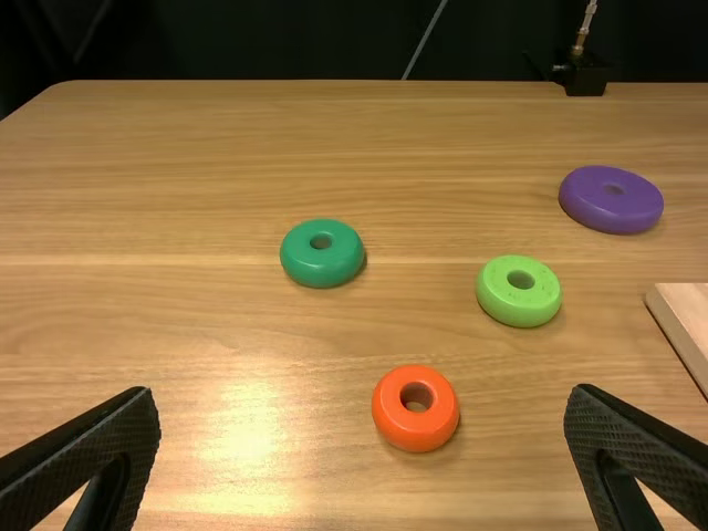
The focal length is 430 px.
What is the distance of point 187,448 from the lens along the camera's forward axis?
0.695 feet

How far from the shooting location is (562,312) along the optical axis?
0.277 meters

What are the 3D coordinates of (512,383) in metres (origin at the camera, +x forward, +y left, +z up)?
(0.239, -0.086, -0.067)

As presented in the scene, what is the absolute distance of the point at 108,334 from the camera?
0.263 m

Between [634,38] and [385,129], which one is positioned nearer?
[385,129]

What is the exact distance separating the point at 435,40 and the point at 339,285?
434 millimetres

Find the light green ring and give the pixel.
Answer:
(498, 299)

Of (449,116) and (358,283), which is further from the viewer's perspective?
(449,116)

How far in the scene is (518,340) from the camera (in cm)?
26.1

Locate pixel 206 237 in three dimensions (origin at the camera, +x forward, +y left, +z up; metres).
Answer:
(0.332, 0.116, 0.020)

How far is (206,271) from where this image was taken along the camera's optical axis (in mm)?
304

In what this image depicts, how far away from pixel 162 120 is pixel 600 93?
0.524m

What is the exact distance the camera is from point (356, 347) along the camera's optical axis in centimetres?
25.7

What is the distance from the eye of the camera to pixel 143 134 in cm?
45.6

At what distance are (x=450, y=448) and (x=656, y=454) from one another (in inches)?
6.44

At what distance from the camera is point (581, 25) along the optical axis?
0.542 m

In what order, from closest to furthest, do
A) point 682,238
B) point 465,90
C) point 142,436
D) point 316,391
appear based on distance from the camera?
point 142,436 < point 316,391 < point 682,238 < point 465,90

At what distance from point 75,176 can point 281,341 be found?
0.284m
